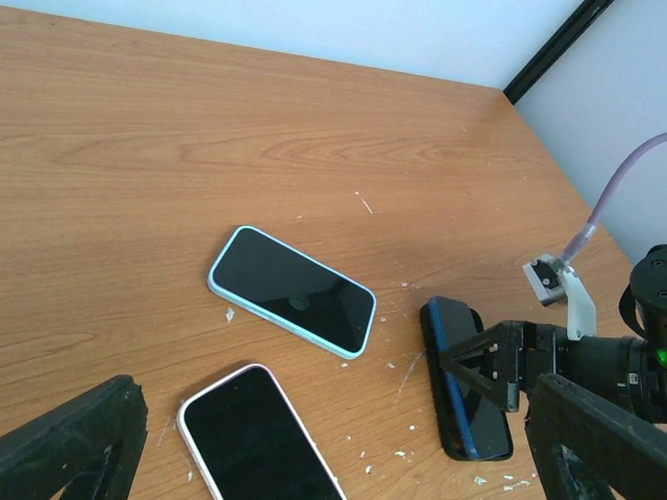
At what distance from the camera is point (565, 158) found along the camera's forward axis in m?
0.796

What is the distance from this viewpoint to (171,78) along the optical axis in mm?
462

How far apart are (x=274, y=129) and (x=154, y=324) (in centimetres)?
27.7

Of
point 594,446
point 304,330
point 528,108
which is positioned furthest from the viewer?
point 528,108

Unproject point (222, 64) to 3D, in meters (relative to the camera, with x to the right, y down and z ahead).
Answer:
(-0.136, -0.237, 0.513)

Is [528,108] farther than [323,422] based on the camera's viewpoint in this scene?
Yes

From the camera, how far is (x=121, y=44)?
0.459m

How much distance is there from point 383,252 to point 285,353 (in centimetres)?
16.9

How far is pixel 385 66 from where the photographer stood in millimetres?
694

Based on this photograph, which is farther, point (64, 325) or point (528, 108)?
point (528, 108)

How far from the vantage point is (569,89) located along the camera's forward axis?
0.781 meters

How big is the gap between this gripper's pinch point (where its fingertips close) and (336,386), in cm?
26.3

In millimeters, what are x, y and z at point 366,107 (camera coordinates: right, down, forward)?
(53, -210, 596)

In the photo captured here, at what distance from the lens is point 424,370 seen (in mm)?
392

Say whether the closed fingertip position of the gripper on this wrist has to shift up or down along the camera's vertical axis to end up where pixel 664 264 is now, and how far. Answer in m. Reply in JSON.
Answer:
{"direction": "up", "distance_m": 0.027}

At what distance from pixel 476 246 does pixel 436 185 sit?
0.331ft

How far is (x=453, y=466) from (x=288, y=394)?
0.161 m

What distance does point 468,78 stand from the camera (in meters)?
0.800

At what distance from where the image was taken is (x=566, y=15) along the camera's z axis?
746 millimetres

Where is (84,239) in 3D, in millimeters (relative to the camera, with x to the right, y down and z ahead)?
(-196, -10, 324)

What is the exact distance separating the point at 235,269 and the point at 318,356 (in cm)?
10.5

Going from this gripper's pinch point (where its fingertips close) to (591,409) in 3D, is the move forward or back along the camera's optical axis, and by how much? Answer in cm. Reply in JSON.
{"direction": "back", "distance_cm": 2.3}

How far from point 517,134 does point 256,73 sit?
50.7 centimetres

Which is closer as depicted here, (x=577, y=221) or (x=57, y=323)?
(x=57, y=323)

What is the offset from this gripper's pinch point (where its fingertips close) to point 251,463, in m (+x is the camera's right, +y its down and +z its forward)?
(-0.055, 0.110, 0.183)

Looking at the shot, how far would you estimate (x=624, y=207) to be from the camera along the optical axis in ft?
2.344

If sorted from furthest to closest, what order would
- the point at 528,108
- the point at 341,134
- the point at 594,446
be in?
the point at 528,108, the point at 341,134, the point at 594,446
